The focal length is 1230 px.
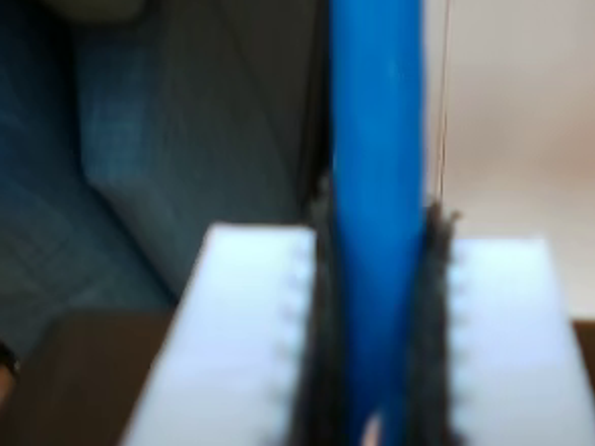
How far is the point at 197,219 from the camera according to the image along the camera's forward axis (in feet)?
4.624

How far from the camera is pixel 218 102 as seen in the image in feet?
4.867

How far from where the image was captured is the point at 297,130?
70.04 inches

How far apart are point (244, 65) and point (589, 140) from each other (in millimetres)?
656

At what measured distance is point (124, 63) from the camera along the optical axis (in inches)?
50.58

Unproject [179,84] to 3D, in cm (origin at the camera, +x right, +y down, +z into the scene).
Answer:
(-12.7, -15.1, 136.9)

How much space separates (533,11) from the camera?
2.082 m

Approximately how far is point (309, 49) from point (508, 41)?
415 millimetres

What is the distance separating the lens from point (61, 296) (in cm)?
123.7

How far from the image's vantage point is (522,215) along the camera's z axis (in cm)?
193.1

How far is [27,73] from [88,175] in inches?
4.73

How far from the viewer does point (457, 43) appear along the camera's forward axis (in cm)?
210.1

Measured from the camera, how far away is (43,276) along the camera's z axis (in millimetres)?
1200

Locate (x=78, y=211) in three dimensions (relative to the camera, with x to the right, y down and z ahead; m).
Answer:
(-0.210, -0.010, 1.218)

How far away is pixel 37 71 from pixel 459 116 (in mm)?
983

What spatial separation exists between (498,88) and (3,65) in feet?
3.469

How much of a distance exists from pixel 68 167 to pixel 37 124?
2.23 inches

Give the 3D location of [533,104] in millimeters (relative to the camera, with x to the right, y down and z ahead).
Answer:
(385, -195, 2008)
